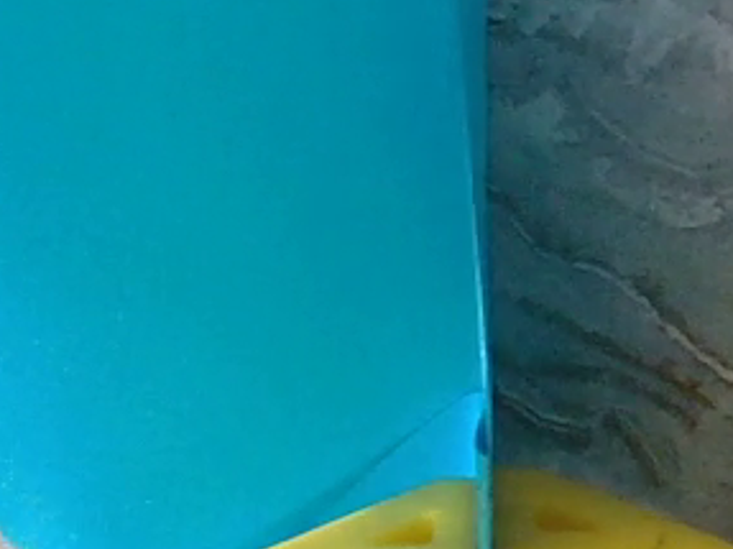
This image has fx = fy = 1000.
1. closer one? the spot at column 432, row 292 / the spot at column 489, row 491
the spot at column 489, row 491
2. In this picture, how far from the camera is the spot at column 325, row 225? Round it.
11 cm
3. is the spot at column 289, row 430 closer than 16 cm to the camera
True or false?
true
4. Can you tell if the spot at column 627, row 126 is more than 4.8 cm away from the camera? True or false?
true
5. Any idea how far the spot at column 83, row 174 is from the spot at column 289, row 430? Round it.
4 cm
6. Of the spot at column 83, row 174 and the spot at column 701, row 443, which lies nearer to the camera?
the spot at column 701, row 443
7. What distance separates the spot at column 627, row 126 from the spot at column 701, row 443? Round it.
3 cm
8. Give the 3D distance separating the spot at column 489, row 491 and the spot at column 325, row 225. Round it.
4 cm
